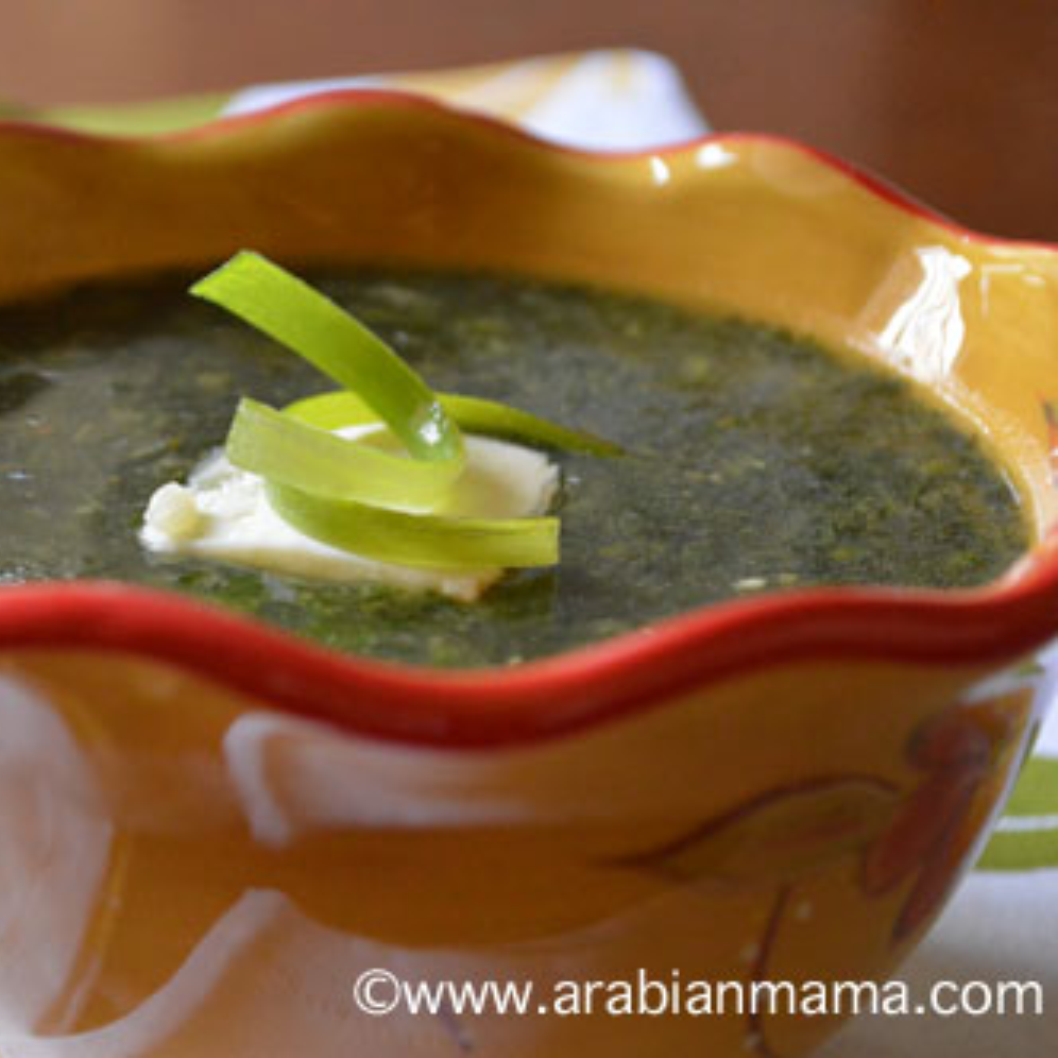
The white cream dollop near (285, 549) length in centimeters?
3.9 cm.
